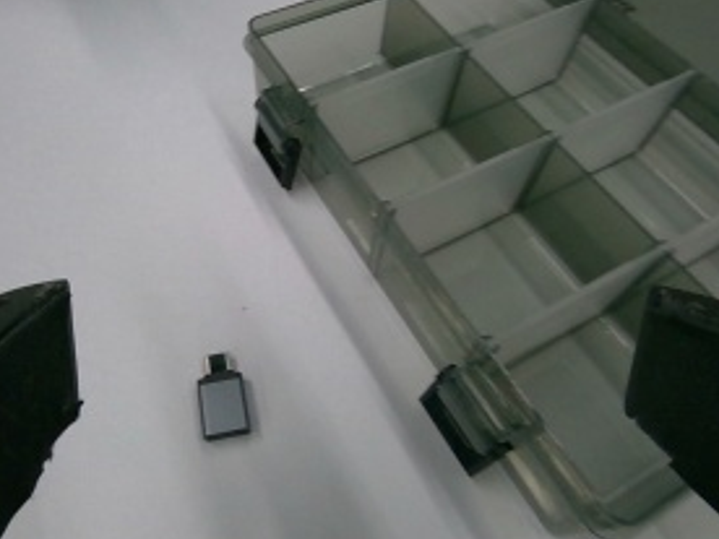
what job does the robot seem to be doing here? it looks like it's about to pick up the small dark adapter-like piece, maybe to put it in the organizer.
How much more depth does the spot at (42, 154) have than the spot at (355, 186)? Measure in centimeters. Use a full sentence. The depth of the spot at (42, 154) exceeds that of the spot at (355, 186) by 4.4cm.
Estimate the distance between the camera and the box at (550, 165). Measure in centimeters. Use a full sentence. Along the camera's viewing axis, the box at (550, 165) is 19.5cm out.
Estimate depth: the spot at (347, 243). Measure in centimeters. Tell me briefly. Measured from the camera, the spot at (347, 243) is 21.1cm away.
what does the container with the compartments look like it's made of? see-through tinted plastic
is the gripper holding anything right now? no, there's nothing between its jaws.
Camera distance of the spot at (3, 87)? Measure in centimeters. Use a full sentence. The distance between the lens and the spot at (3, 87) is 23.7cm.
